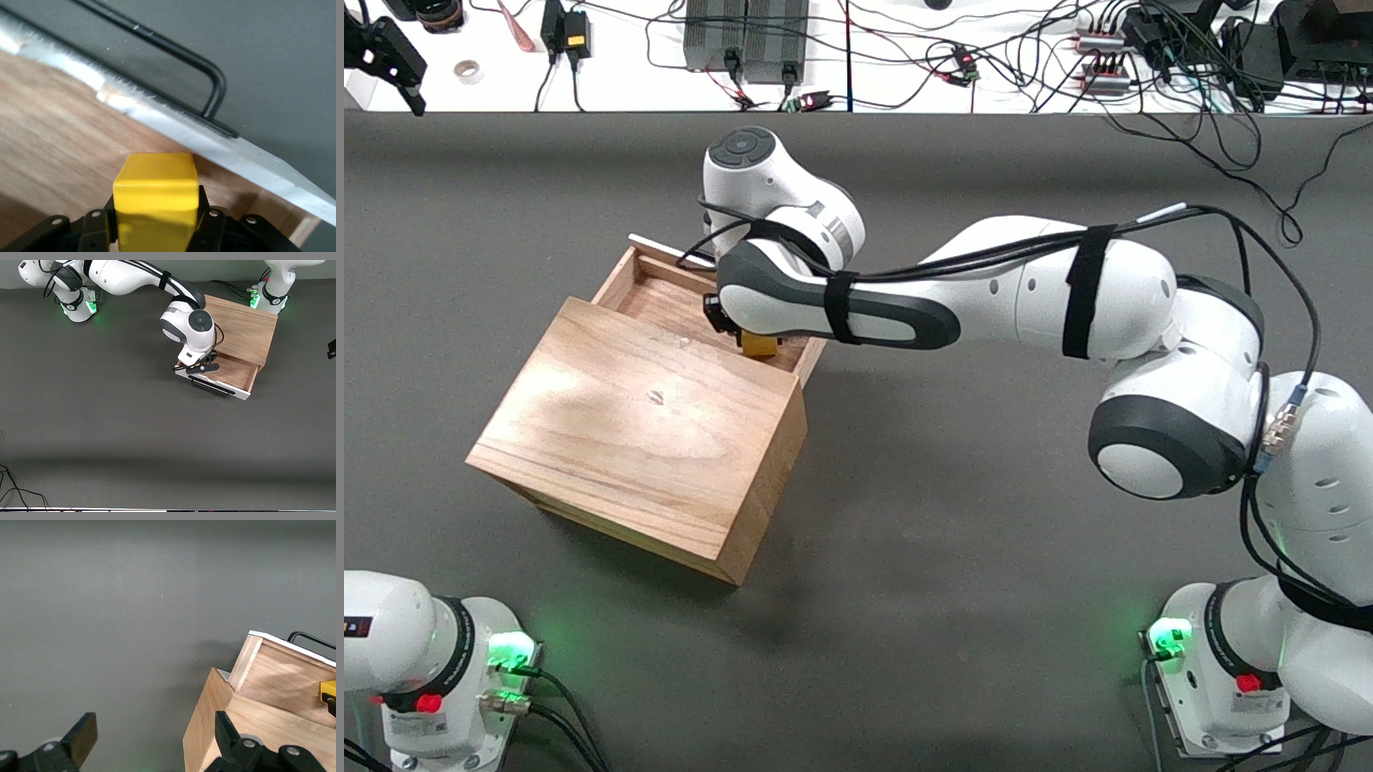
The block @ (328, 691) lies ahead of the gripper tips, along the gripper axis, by 264 millimetres.
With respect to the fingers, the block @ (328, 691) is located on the right.
